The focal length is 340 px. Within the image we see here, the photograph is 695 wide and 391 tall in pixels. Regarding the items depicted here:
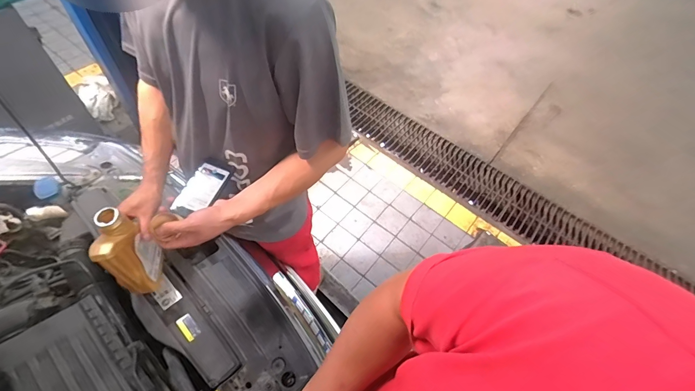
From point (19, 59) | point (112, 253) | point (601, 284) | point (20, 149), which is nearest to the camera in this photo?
point (601, 284)

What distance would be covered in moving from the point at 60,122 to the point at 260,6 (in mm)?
1860

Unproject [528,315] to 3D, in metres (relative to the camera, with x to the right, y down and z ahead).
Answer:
(0.118, 0.078, 0.221)

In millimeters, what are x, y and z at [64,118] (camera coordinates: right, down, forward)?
(-1451, -398, 1742)

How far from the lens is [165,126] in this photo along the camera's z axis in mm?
791

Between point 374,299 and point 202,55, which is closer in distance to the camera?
point 374,299

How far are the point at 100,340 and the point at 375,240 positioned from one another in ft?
4.54

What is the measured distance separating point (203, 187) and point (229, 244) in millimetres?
297

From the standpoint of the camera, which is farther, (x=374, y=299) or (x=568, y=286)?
(x=374, y=299)

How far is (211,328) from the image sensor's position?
2.572 feet

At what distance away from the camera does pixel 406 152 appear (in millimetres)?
2778

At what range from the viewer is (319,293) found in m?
1.61

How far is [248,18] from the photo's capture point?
479 mm

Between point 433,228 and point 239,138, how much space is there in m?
1.55

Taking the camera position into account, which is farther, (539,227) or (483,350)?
(539,227)

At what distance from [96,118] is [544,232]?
120.00 inches

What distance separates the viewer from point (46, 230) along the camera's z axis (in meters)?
1.10

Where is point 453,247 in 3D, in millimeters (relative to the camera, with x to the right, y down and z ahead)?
(606, 299, 1939)

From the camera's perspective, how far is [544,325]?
8.35 inches

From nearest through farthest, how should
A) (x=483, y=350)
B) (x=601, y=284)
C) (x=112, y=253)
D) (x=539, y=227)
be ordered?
(x=601, y=284), (x=483, y=350), (x=112, y=253), (x=539, y=227)

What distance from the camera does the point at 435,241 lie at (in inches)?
76.70

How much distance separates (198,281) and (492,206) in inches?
86.47

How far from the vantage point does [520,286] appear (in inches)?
9.33
